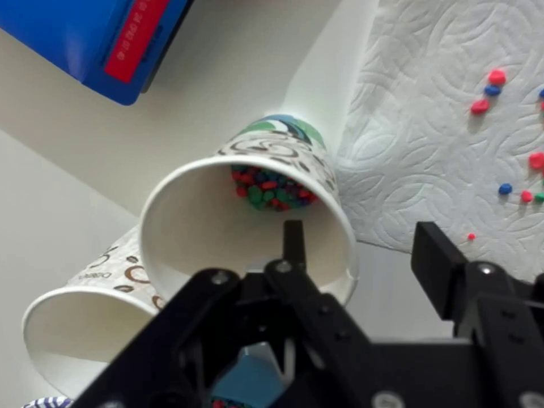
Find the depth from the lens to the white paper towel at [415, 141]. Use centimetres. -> Approximately 25.2 centimetres.
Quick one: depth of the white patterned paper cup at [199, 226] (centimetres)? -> It's 21.5 centimetres away.
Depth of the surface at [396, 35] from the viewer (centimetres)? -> 22.9 centimetres, roughly.
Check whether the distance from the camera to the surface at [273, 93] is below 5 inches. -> No.
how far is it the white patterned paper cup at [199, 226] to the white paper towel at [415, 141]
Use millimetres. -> Estimated: 139 millimetres.
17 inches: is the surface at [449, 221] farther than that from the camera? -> No.
